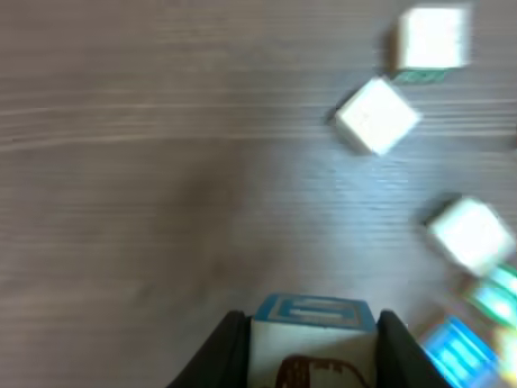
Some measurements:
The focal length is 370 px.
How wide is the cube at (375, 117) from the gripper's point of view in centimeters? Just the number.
3.5
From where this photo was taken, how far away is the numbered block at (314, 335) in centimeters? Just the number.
8.1
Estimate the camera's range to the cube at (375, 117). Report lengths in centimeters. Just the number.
19.6
